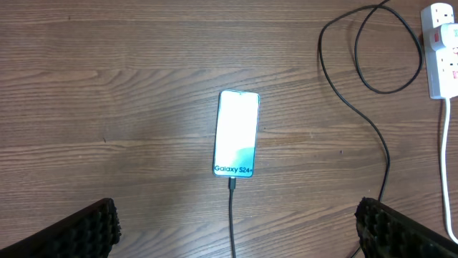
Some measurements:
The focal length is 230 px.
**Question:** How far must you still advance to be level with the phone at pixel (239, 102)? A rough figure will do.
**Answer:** approximately 0.34 m

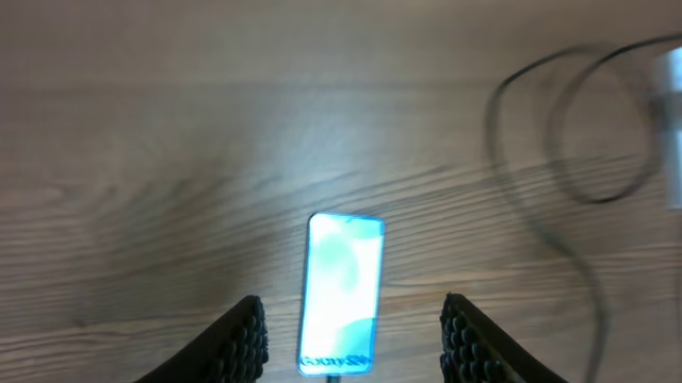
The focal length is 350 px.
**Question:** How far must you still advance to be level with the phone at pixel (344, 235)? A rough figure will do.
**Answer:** approximately 0.22 m

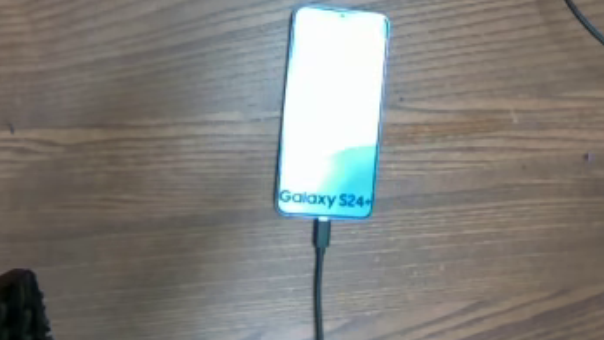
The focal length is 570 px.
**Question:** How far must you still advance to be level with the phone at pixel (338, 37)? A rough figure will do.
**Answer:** approximately 0.34 m

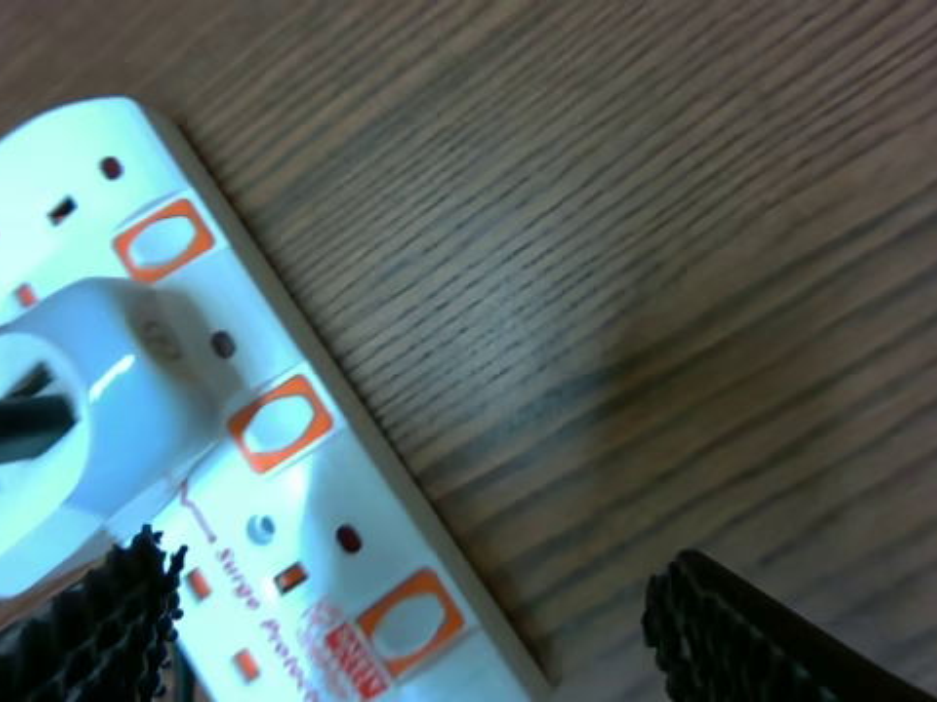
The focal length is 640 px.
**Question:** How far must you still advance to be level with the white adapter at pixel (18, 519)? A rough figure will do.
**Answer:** approximately 0.03 m

